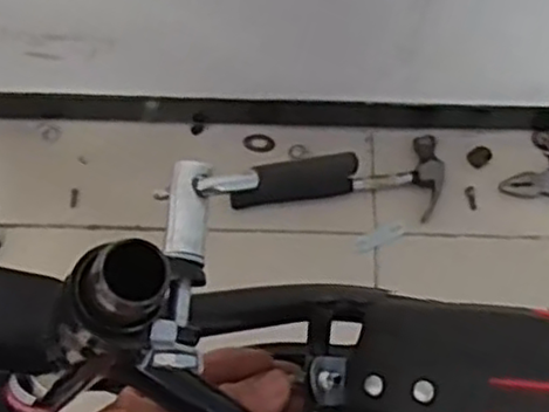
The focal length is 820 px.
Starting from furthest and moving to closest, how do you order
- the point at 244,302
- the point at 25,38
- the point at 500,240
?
1. the point at 500,240
2. the point at 25,38
3. the point at 244,302

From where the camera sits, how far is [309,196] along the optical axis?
0.88 meters

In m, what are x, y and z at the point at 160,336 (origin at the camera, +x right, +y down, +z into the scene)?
(-0.034, 0.040, 0.247)

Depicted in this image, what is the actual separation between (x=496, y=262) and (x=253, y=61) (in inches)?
12.91

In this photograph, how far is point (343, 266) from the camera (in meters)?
0.87

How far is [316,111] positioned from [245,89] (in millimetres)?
83

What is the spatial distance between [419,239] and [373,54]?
0.674 ft

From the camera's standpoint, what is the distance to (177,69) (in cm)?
82.9

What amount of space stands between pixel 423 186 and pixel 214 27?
0.27 m

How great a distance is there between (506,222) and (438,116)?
13.9 centimetres

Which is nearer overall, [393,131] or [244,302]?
[244,302]

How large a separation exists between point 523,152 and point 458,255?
0.14 metres

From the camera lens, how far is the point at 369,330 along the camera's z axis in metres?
0.38

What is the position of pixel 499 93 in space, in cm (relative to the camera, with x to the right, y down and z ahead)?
(23.6, -11.8, 86.5)

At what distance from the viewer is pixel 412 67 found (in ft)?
2.59

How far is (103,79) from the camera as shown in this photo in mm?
831

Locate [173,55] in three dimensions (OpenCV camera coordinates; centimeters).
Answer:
(-9.8, -14.7, 81.3)

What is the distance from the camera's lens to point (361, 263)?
86.5cm

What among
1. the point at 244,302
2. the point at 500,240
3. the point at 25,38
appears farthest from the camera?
the point at 500,240

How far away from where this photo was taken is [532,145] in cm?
89.7

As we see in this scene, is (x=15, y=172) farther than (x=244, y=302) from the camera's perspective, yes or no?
Yes

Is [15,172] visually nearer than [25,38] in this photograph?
No

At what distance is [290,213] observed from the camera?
877 millimetres
